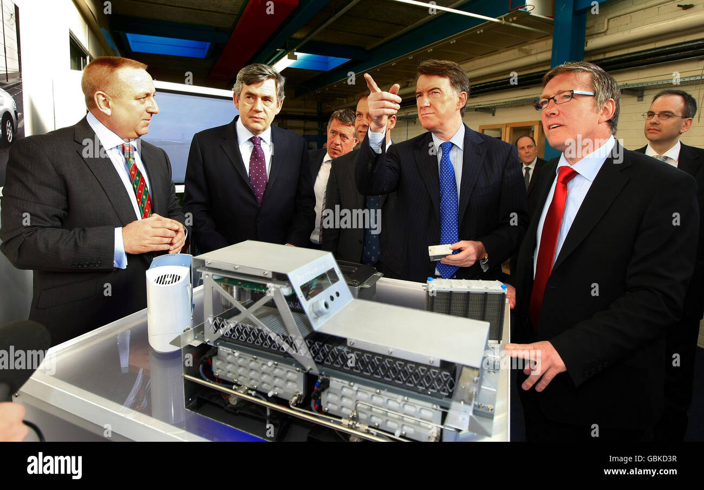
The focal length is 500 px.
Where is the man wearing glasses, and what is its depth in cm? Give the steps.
Position in the image: (598, 270)
Edges: (595, 439), (601, 70)
Size in the image = √((601 - 595)² + (439 - 70)²) = 369 px
True size ≈ 90.3 cm
Distance from the camera = focal length · true size / size in the image = 500 · 90.3 / 369 = 122.4 cm
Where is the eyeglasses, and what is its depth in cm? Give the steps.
Position in the image: (559, 98)
Edges: (533, 105), (593, 92)
Size in the image = √((593 - 533)² + (105 - 92)²) = 61 px
True size ≈ 16.6 cm
Distance from the camera = focal length · true size / size in the image = 500 · 16.6 / 61 = 136.1 cm
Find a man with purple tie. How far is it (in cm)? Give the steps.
Position in the image: (250, 172)
Edges: (244, 239), (258, 63)
Size in the image = √((258 - 244)² + (239 - 63)²) = 177 px
True size ≈ 70.6 cm
Distance from the camera = focal length · true size / size in the image = 500 · 70.6 / 177 = 199.4 cm
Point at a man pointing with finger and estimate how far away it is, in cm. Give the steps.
Position in the image: (443, 182)
Edges: (418, 66), (473, 278)
Size in the image = √((473 - 418)² + (278 - 66)²) = 219 px
True size ≈ 74.9 cm
Distance from the camera = focal length · true size / size in the image = 500 · 74.9 / 219 = 171.0 cm
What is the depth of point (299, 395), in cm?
84.8
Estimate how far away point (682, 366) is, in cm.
218.9
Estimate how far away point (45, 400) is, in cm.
95.5
